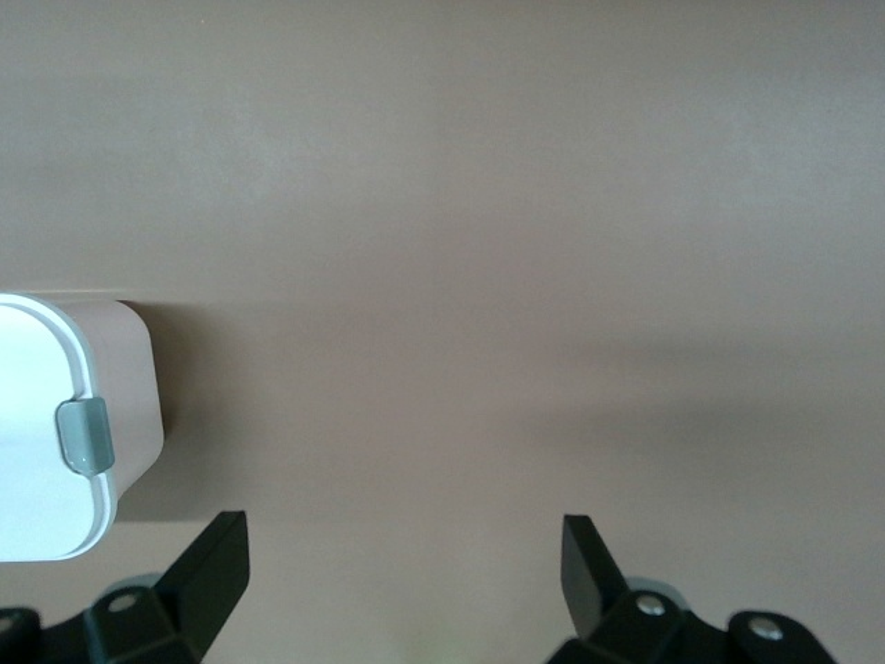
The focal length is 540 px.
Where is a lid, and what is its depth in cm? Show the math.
Pixel: (57, 453)
Edge pixels: (58, 310), (58, 559)
Size in the image = 559 − 310 = 249 px
Physical size ≈ 22.0 cm
Distance from the camera = focal length × physical size / size in the image = 540 × 22.0 / 249 = 47.7 cm
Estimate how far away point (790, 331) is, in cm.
55.7
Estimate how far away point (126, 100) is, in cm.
53.0
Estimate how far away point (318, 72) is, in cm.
52.0
